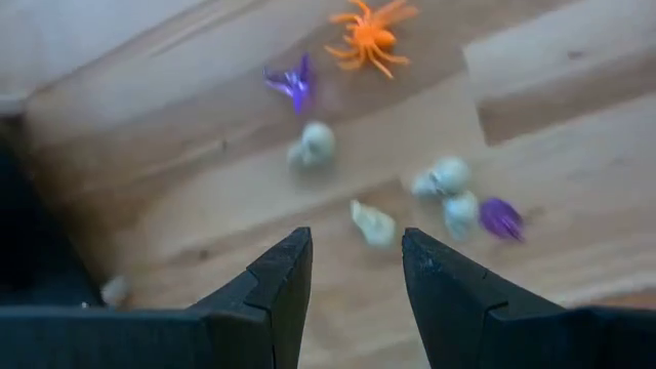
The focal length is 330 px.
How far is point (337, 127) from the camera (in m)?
0.15
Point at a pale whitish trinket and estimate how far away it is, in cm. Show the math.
Position in the image: (376, 224)
Edges: (351, 215), (395, 239)
Apparent size = √((395 - 351)² + (239 - 215)²) = 50 px
True size ≈ 2.4 cm
Depth = focal length × true size / apparent size = 330 × 2.4 / 50 = 15.8 cm
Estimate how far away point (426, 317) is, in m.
0.09
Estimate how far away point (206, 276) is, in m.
0.18
